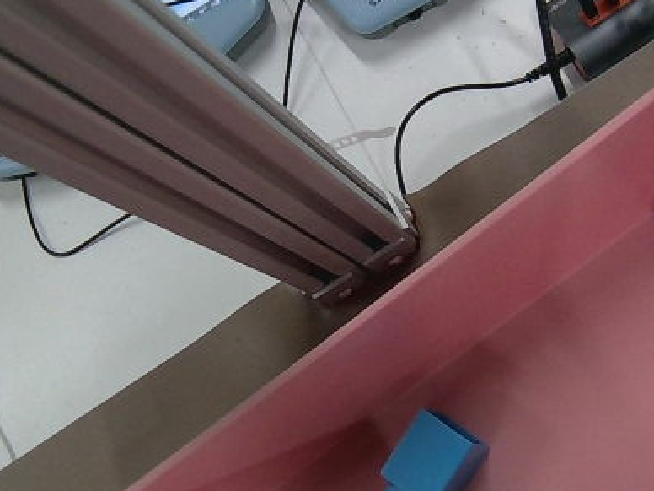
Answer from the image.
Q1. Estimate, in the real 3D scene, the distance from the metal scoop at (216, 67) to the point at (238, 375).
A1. Not in this picture.

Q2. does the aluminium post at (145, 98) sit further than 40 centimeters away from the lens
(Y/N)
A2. N.

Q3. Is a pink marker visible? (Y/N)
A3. N.

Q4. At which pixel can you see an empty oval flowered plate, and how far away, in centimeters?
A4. No empty oval flowered plate visible.

